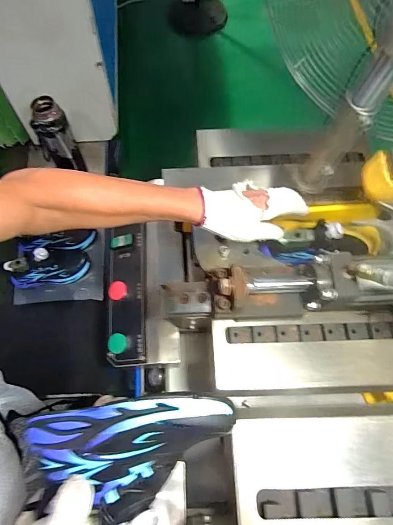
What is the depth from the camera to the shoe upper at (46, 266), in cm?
79.4
